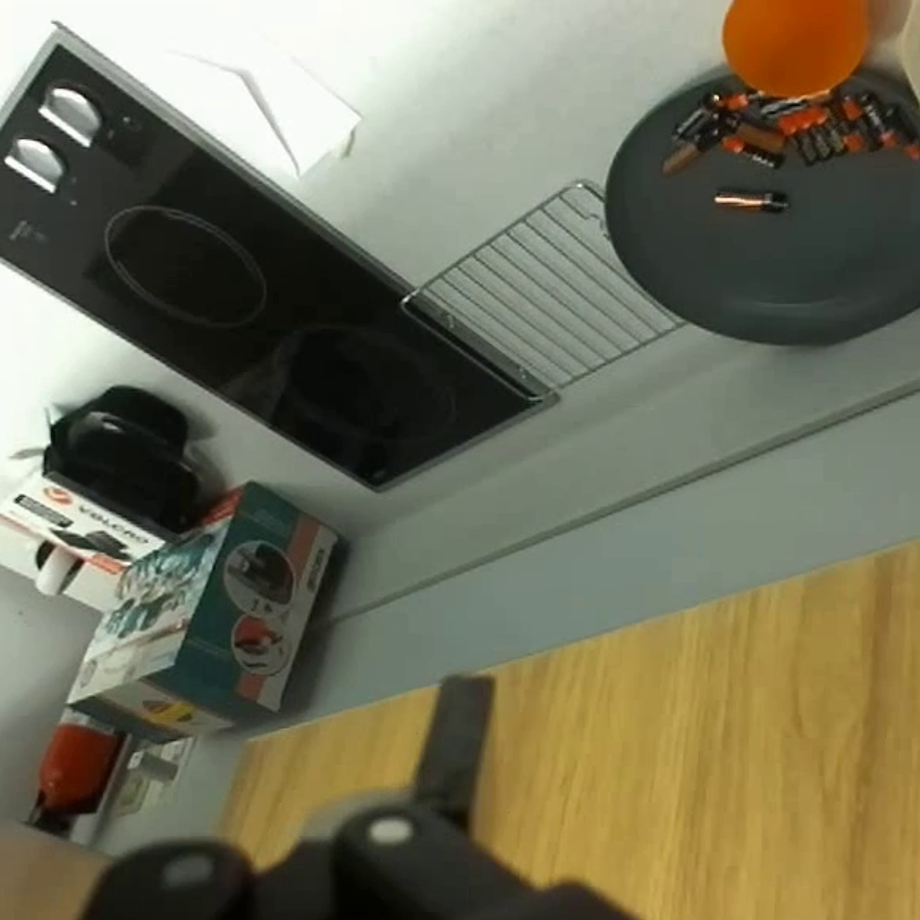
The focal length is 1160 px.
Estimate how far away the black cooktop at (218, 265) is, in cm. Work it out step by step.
Physical size ≈ 48.3 cm
Edges: (0, 125), (479, 434)
Size in the image = √((479 - 0)² + (434 - 125)²) = 570 px
Depth = focal length · physical size / size in the image = 1160 · 48.3 / 570 = 98.3 cm
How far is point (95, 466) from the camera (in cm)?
127.8
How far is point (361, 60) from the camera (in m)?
0.81
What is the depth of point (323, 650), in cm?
136.5
